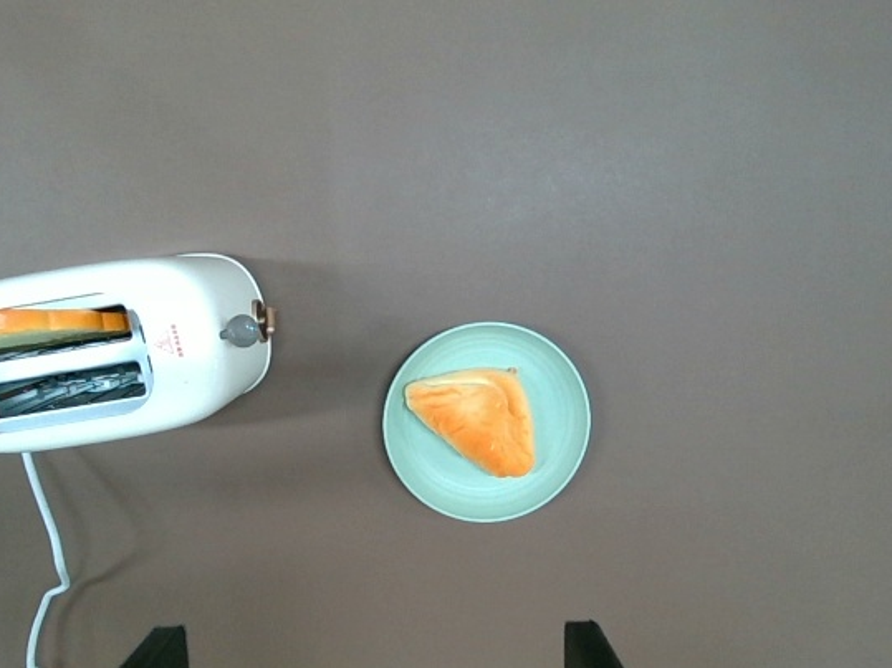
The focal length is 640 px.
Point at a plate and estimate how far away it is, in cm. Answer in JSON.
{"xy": [457, 488], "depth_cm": 64.3}
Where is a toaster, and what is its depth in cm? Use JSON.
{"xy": [184, 356], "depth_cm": 45.9}
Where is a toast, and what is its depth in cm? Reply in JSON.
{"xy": [10, 329], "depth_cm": 38.9}
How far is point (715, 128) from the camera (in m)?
0.583
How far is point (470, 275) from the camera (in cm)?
60.9
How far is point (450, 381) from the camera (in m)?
0.606
